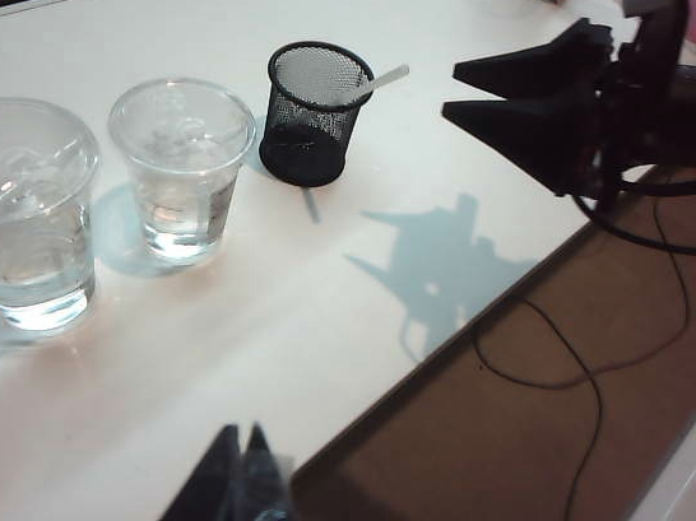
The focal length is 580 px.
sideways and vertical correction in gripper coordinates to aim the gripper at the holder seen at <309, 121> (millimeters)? right by 14, down by 82
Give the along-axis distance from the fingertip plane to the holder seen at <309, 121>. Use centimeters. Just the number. 38.9
